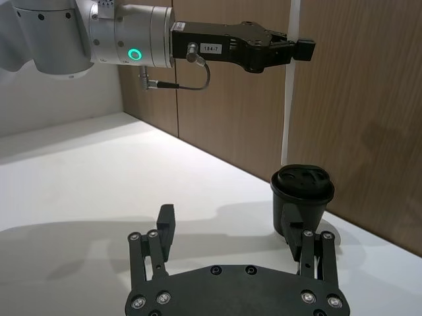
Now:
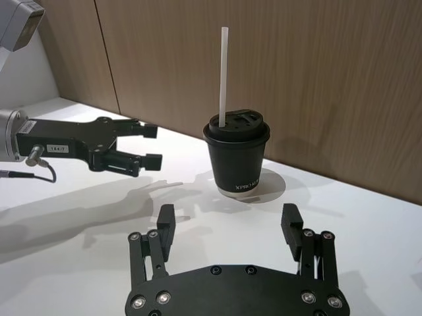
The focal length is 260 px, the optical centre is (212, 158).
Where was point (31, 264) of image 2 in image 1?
[111, 278]
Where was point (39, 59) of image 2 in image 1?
[112, 78]
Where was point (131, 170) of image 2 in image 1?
moved
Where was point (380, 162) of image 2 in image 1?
out of view
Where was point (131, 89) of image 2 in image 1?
[194, 119]
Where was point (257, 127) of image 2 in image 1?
[322, 188]
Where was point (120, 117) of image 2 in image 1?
[178, 141]
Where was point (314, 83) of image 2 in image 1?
[379, 148]
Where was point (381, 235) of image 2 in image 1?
out of view
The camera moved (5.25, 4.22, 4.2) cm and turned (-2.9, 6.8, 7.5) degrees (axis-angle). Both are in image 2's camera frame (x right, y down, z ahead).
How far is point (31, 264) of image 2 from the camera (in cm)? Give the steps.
In image 1: (111, 278)
Lens distortion: small
Corrected for the turn = (111, 278) rotated by (2.9, -6.8, -7.5) degrees = (93, 282)
Shift in x = 93 - 31 = 62 px
Pixels from centre = 93 - 212 = -119 px
Depth = (focal length * move right - pixels from centre * move ahead) / shift = (260 * 5.25 - (-119) * 4.2) / 62 = (1365 - (-499.8)) / 62 = 1864.8 / 62 = 30.1 cm
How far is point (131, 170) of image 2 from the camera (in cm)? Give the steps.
In image 1: it moved, so can't triangulate
Depth ~ 28.4 cm
